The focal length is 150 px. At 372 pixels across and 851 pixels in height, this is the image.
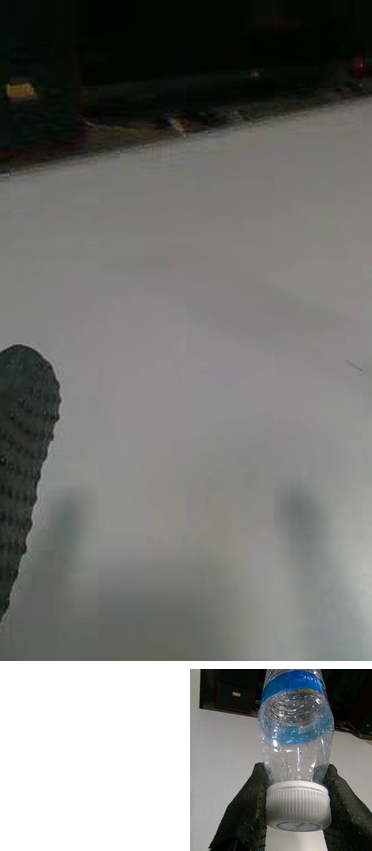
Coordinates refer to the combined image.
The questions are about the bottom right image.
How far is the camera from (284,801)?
0.06 metres

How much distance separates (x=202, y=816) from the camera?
0.615ft

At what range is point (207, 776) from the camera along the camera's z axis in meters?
0.25

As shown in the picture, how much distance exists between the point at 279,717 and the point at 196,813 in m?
0.17

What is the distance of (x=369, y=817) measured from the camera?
0.192 feet

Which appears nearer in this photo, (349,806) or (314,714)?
(349,806)

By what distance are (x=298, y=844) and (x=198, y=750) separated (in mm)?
253

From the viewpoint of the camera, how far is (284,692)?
0.314 ft

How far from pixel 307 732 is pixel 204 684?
38.39 inches

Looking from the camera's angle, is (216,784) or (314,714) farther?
(216,784)

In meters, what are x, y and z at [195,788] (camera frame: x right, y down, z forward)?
(-0.121, 0.040, 0.221)

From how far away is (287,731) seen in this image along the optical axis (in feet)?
0.30

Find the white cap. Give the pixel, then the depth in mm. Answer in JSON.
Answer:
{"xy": [298, 806], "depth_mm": 63}

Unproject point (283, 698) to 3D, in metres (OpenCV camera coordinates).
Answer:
(0.001, -0.038, 0.095)

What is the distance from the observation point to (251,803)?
0.206ft

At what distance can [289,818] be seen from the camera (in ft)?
0.21

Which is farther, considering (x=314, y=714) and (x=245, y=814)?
(x=314, y=714)

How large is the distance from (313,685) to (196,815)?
0.618 ft
